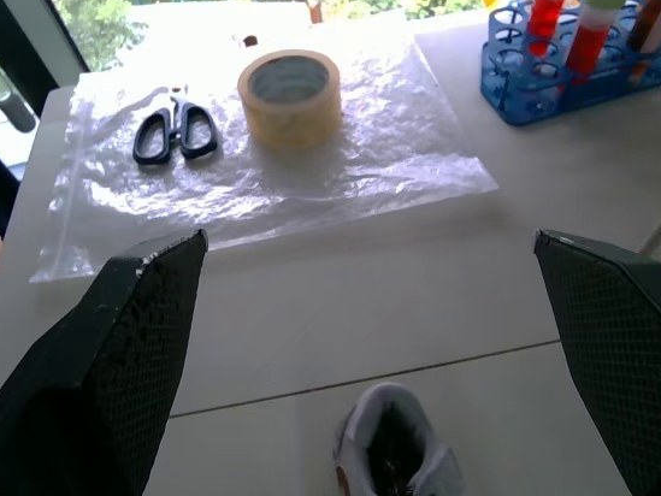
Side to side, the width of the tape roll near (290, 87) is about 91 millimetres.
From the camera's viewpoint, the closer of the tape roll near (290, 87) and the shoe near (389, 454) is the shoe.
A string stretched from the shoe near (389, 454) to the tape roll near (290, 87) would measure 336 millimetres.
